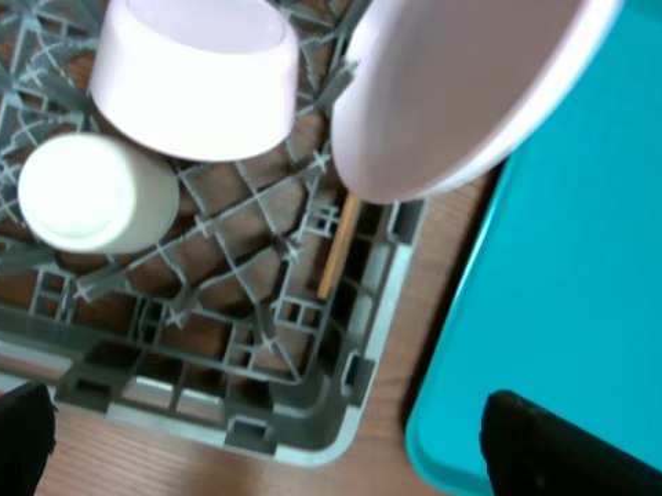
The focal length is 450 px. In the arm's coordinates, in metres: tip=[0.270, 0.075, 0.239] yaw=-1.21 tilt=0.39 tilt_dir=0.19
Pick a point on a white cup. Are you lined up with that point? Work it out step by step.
White cup: pixel (98, 192)
Spot straight below the gripper: (246, 277)
Offset right in the picture ≈ -0.072 m
Offset up in the picture ≈ 0.052 m
Picture right, in the arm's axes = (cos(yaw), sin(yaw)) = (cos(-1.21), sin(-1.21)) = (0.353, -0.936)
Picture up, in the arm's axes = (-sin(yaw), cos(yaw)) = (0.936, 0.353)
Move = offset right · picture right + offset up · picture up = -0.072 · (0.353, -0.936) + 0.052 · (0.936, 0.353) = (0.023, 0.086) m
Goal = tip + move = (0.270, 0.075) + (0.023, 0.086) = (0.293, 0.161) m
Distance to move = √(0.023² + 0.086²) = 0.089 m
Lined up (within 0.02 m)? 0.089 ≥ 0.02, so no
